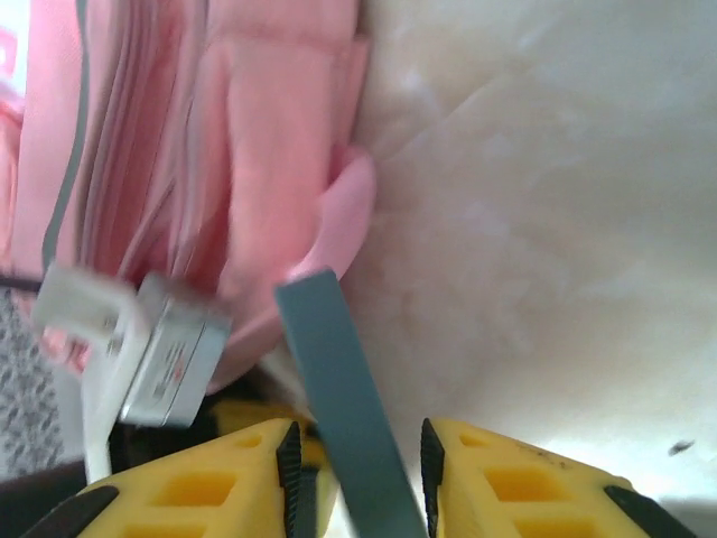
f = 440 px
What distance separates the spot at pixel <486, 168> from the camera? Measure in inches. Estimated at 6.1 in.
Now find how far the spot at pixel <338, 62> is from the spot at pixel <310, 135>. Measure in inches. Close to 1.4 in.
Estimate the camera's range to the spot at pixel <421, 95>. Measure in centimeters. 16.9 cm, roughly.
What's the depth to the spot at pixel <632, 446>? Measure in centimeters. 13.4 cm.
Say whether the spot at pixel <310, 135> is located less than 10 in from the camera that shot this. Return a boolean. true
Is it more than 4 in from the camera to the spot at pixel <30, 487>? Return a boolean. true
